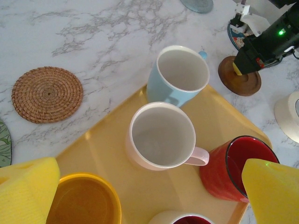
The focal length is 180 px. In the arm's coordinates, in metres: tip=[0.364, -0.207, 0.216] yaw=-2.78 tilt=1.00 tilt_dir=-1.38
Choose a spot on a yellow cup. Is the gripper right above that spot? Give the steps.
Yellow cup: at (81, 202)
Going straight down, the gripper lands at: (116, 189)
Offset right in the picture: about -0.047 m
Offset up in the picture: about -0.016 m
Picture right, in the arm's axes = (cos(yaw), sin(yaw)) = (cos(-2.78), sin(-2.78)) = (-0.935, -0.354)
Picture up, in the arm's axes = (-sin(yaw), cos(yaw)) = (0.354, -0.935)
Move = offset right * picture right + offset up * picture up = -0.047 * (-0.935, -0.354) + (-0.016) * (0.354, -0.935) = (0.038, 0.032) m
New position = tip + move = (0.364, -0.207) + (0.038, 0.032) = (0.402, -0.175) m
Length of the move = sqrt(0.038^2 + 0.032^2) = 0.050 m
Lined up (within 0.02 m)? 0.050 >= 0.02, so no
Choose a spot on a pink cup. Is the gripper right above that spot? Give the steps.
Pink cup: at (161, 134)
Going straight down, the gripper lands at: (116, 189)
Offset right in the picture: about 0.061 m
Offset up in the picture: about 0.081 m
Picture right, in the arm's axes = (cos(yaw), sin(yaw)) = (cos(-2.78), sin(-2.78)) = (-0.935, -0.354)
Picture up, in the arm's axes = (-sin(yaw), cos(yaw)) = (0.354, -0.935)
Move = offset right * picture right + offset up * picture up = 0.061 * (-0.935, -0.354) + 0.081 * (0.354, -0.935) = (-0.028, -0.097) m
New position = tip + move = (0.364, -0.207) + (-0.028, -0.097) = (0.336, -0.304) m
Length of the move = sqrt((-0.028)^2 + (-0.097)^2) = 0.101 m
Lined up (within 0.02 m)? 0.101 >= 0.02, so no
